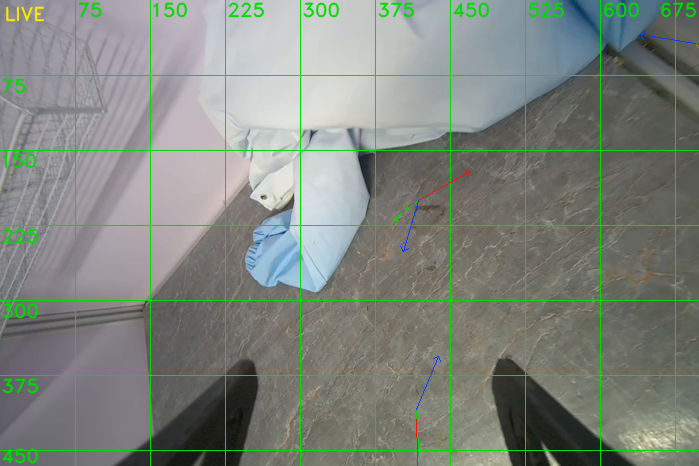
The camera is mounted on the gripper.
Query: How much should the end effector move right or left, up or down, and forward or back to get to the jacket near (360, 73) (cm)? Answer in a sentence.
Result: The displacement from the fingertips to the jacket near (360, 73) in the end-effector frame is 0.8 cm to the left, 9.6 cm up and 20.0 cm forward.
